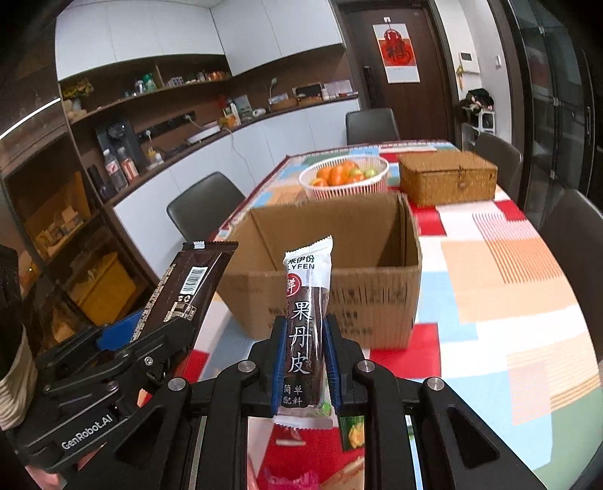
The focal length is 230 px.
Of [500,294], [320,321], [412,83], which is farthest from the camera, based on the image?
[412,83]

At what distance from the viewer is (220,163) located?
53.51 inches

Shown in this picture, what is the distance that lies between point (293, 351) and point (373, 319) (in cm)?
14.8

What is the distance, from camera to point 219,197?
96.8 centimetres

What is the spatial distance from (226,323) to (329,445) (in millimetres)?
268

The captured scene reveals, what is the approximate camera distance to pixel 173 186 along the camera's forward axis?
3.366 feet

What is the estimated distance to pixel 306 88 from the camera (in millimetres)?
1700

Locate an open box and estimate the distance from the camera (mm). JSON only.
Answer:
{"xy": [377, 241], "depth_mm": 331}

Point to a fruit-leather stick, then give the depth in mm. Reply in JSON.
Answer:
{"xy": [305, 323], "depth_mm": 111}

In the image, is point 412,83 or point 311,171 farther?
point 412,83

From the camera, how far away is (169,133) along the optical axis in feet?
4.39

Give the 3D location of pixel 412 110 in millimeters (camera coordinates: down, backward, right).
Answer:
(-1472, -1769, 1063)

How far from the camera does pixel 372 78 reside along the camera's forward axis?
1661 mm

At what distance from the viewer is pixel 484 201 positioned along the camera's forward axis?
1.481 ft

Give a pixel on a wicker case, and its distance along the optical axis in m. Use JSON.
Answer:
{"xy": [448, 176], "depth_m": 0.435}

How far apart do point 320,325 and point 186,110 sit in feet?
6.88

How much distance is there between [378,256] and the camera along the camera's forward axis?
0.35 meters

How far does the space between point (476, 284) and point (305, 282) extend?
0.33m

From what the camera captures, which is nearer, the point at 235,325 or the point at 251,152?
the point at 235,325

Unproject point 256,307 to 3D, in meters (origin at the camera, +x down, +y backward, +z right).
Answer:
(0.055, -0.266, -0.057)
